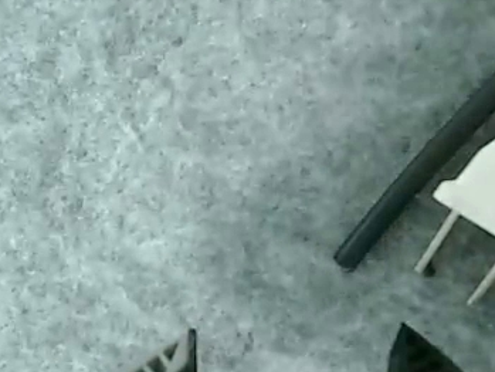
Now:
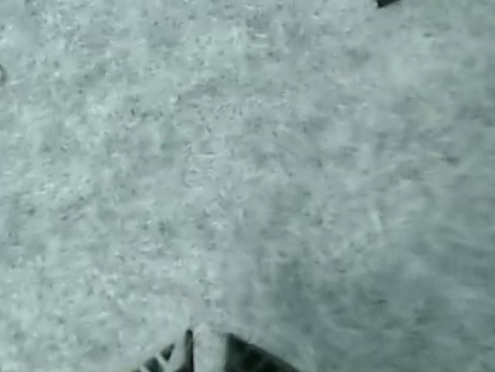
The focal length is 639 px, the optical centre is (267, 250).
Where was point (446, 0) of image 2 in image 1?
out of view
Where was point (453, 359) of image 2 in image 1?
[246, 236]
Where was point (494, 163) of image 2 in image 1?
[212, 33]
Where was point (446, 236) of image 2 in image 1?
[196, 123]
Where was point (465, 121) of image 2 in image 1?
[173, 2]
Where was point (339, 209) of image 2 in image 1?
[96, 139]
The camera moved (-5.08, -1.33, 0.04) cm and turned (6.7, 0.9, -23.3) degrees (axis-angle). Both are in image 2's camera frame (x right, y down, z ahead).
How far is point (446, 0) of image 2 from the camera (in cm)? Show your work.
Match in image 1: out of view, so can't triangulate
Depth by eye: about 16.1 cm
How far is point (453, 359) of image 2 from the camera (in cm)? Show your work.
Match in image 1: (246, 236)
Lens distortion: small
Without the rotation = (246, 236) rotated by (-6.7, -0.9, 23.3) degrees = (228, 300)
Parallax in x = 228 - 453 = -225 px
Pixels from centre = 228 - 267 = -39 px
Depth = (focal length * move right - pixels from centre * move ahead) / parallax = (639 * (-5.08) - (-39) * 0.04) / (-225) = (-3246.12 - (-1.56)) / (-225) = -3244.56 / (-225) = 14.4 cm
